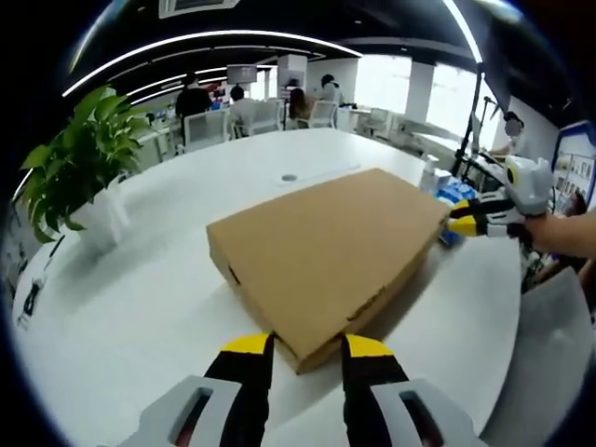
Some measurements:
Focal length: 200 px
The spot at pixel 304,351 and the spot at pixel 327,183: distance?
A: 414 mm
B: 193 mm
B

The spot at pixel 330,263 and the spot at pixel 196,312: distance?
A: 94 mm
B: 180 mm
B

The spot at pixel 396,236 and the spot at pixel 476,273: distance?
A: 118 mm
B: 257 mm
B

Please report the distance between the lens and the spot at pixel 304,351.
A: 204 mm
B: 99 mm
B

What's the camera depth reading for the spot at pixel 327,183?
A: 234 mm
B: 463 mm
A

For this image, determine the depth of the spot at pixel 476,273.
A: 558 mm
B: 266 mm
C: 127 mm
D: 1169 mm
B

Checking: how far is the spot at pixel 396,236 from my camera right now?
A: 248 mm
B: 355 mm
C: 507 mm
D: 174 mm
D

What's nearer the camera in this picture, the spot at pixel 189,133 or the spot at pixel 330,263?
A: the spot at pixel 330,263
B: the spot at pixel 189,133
A

